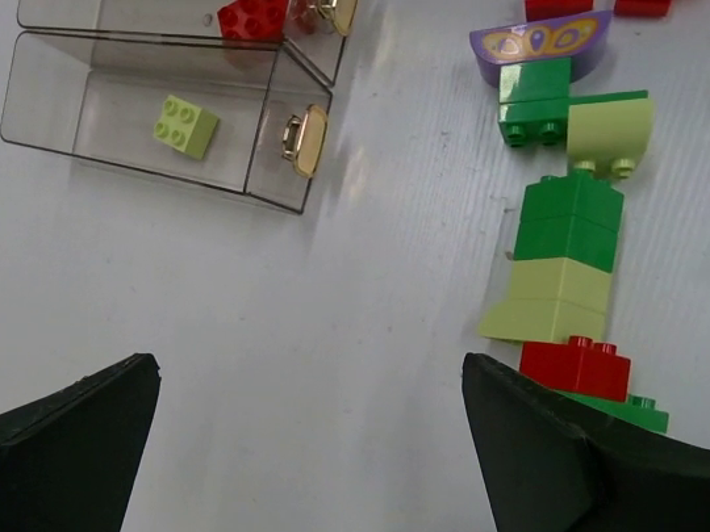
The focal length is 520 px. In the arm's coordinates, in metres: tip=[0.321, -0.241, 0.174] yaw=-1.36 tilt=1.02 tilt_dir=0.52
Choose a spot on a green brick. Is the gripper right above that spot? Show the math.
Green brick: pixel (580, 196)
Spot straight below the gripper: (440, 351)
Error right in the picture ≈ 0.074 m
Error up in the picture ≈ 0.069 m
Picture right, in the arm's axes = (cos(yaw), sin(yaw)) = (cos(-1.36), sin(-1.36)) = (0.209, -0.978)
Picture up, in the arm's axes = (-sin(yaw), cos(yaw)) = (0.978, 0.209)
Move = error right · picture right + error up · picture up = 0.074 · (0.209, -0.978) + 0.069 · (0.978, 0.209) = (0.083, -0.058) m
New position = tip + move = (0.321, -0.241) + (0.083, -0.058) = (0.404, -0.299) m
Length of the move = √(0.083² + (-0.058)²) = 0.101 m
Lined up (within 0.02 m)? 0.101 ≥ 0.02, so no
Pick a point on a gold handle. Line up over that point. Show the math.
Gold handle: pixel (303, 138)
Spot straight below the gripper: (440, 351)
Error right in the picture ≈ -0.061 m
Error up in the picture ≈ 0.116 m
Picture right, in the arm's axes = (cos(yaw), sin(yaw)) = (cos(-1.36), sin(-1.36)) = (0.209, -0.978)
Picture up, in the arm's axes = (-sin(yaw), cos(yaw)) = (0.978, 0.209)
Move = error right · picture right + error up · picture up = -0.061 · (0.209, -0.978) + 0.116 · (0.978, 0.209) = (0.101, 0.084) m
New position = tip + move = (0.321, -0.241) + (0.101, 0.084) = (0.422, -0.157) m
Length of the move = √(0.101² + 0.084²) = 0.131 m
Lined up before the move (within 0.02 m)? 0.131 ≥ 0.02, so no
